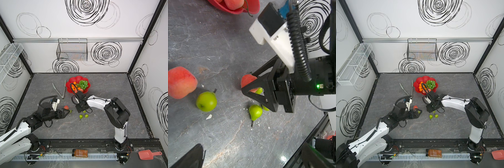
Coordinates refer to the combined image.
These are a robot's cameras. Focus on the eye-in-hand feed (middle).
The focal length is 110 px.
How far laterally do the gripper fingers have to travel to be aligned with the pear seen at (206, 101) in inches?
Best guess: 2.8 inches to the left.

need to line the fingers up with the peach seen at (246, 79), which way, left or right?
Looks like left.

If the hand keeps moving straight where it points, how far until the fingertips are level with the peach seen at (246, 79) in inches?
About 6.0 inches along the axis.

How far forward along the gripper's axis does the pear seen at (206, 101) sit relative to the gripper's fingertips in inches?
Roughly 3.2 inches.

